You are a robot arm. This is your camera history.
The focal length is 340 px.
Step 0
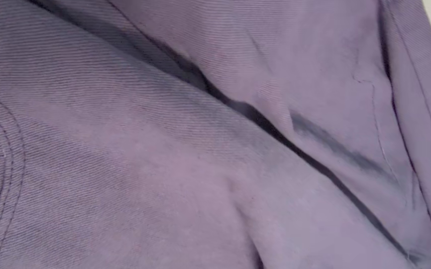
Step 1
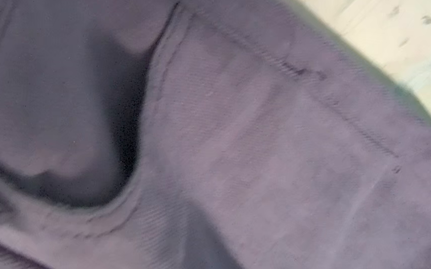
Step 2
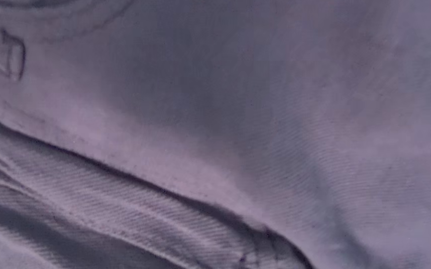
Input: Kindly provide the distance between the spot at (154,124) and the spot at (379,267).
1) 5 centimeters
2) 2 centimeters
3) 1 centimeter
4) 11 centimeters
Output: 4)
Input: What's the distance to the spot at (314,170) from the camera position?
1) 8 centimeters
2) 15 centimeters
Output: 2)
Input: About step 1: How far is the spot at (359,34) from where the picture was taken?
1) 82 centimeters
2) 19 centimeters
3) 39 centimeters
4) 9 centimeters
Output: 2)
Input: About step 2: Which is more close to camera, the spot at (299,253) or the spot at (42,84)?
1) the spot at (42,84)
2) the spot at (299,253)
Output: 1)
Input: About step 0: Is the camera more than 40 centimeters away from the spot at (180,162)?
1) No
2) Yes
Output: 1)
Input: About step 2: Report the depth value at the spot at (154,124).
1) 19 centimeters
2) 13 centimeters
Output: 2)
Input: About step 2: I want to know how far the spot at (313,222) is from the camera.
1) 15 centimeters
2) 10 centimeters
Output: 1)
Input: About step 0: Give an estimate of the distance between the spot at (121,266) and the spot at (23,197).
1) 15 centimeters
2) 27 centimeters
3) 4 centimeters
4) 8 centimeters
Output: 4)
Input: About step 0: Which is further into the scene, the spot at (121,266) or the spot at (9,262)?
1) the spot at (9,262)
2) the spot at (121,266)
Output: 2)
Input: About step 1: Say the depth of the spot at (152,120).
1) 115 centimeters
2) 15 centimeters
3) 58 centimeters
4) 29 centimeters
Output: 2)
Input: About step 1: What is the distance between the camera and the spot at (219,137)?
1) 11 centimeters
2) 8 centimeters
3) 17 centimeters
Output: 3)
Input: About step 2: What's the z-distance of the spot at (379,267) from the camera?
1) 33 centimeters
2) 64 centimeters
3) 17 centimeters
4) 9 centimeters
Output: 3)
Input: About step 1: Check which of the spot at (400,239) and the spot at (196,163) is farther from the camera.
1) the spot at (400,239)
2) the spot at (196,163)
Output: 1)
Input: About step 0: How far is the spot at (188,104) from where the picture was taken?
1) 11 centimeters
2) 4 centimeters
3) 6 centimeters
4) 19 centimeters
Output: 4)
